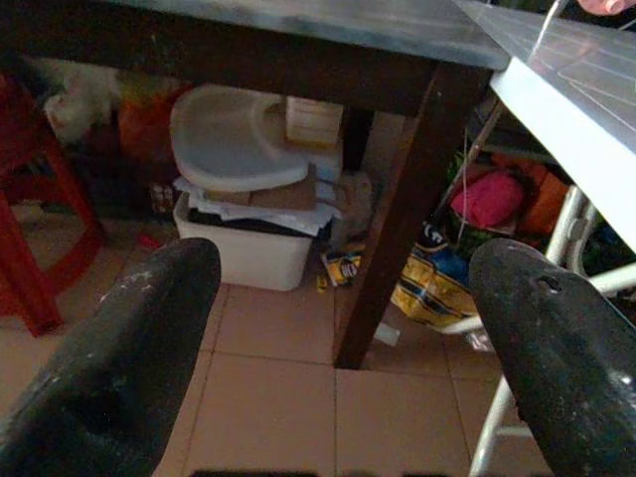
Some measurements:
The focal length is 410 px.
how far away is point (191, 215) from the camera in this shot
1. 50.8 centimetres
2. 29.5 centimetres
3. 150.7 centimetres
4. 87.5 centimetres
4.
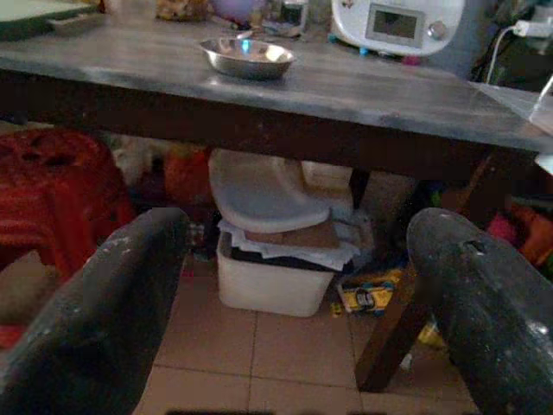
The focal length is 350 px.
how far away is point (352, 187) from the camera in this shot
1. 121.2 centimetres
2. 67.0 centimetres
1.
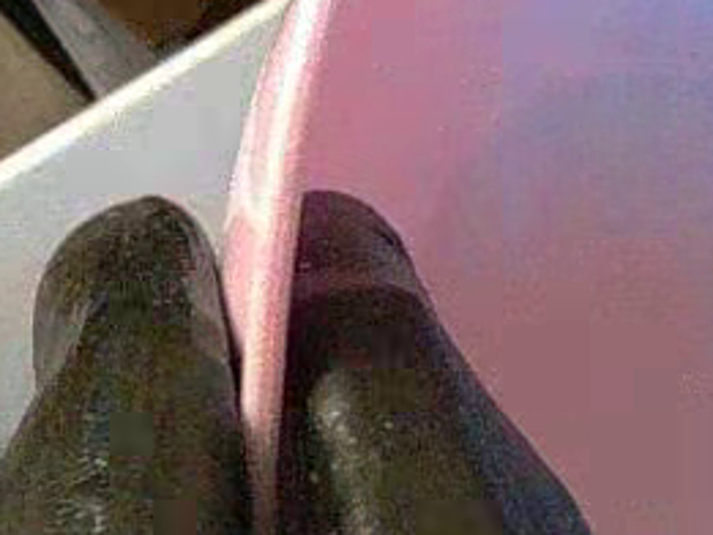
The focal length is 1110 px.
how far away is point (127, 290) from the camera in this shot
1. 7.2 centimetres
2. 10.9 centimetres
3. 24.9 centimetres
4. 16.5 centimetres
1.
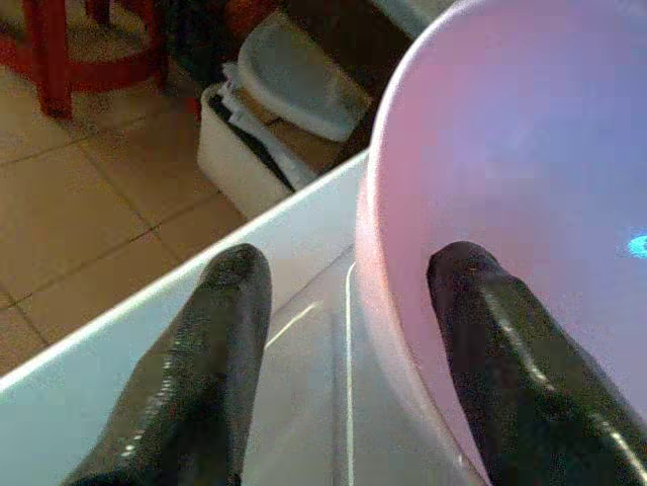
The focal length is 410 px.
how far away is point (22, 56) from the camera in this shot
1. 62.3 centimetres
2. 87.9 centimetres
2.
